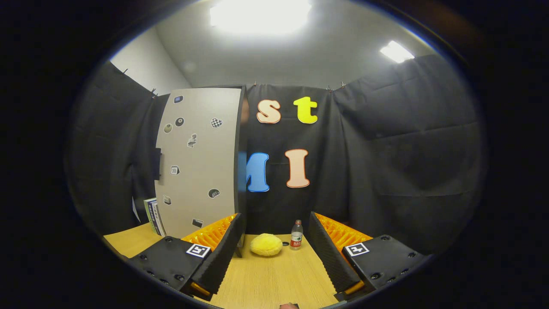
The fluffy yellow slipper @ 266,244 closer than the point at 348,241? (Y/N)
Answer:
N.
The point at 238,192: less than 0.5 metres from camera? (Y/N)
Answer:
Y.
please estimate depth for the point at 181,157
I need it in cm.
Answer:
39.7 centimetres.
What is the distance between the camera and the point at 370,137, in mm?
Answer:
686 millimetres.
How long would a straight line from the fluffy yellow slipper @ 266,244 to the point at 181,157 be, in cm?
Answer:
58.3 centimetres.
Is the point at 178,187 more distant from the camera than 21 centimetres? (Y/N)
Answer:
Y.
